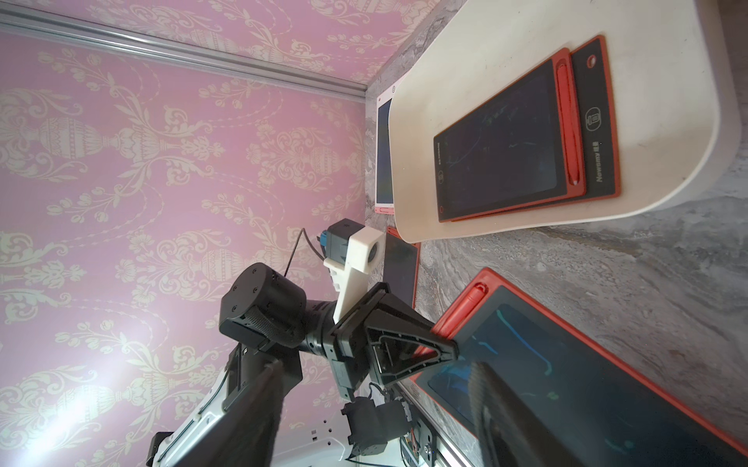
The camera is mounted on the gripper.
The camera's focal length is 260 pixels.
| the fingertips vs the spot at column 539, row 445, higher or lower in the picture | higher |
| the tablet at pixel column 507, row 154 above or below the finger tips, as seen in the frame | above |
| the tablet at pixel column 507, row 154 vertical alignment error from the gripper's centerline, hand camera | 1.8 cm up |
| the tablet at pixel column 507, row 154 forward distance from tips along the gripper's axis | 27.5 cm |
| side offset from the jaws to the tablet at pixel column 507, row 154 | 16.6 cm right |
